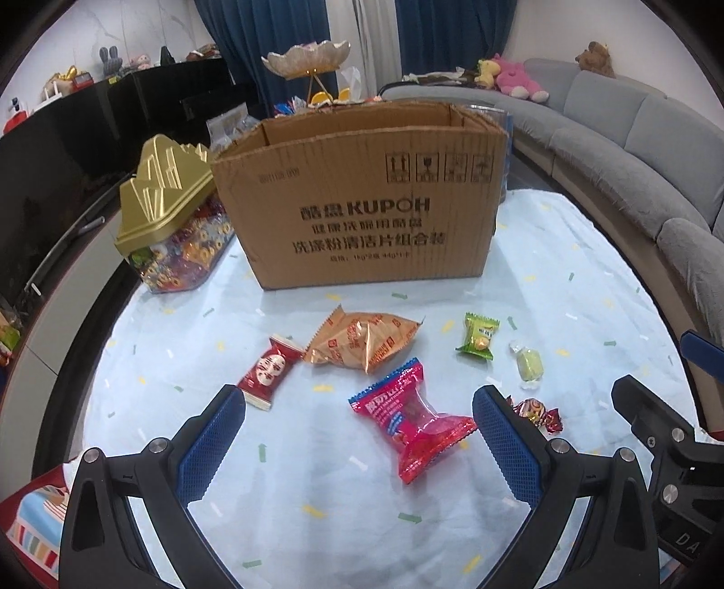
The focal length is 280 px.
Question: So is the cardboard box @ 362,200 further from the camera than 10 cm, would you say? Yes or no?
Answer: yes

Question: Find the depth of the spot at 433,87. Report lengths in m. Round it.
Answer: The spot at 433,87 sits about 1.40 m away.

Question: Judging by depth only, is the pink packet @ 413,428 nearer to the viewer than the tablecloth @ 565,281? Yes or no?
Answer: yes

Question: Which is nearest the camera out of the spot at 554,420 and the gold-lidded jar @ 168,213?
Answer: The spot at 554,420, I think.

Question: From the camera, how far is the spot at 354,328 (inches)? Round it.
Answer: Estimated at 8 in.

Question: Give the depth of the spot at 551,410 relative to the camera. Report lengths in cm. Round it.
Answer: Estimated at 15 cm.

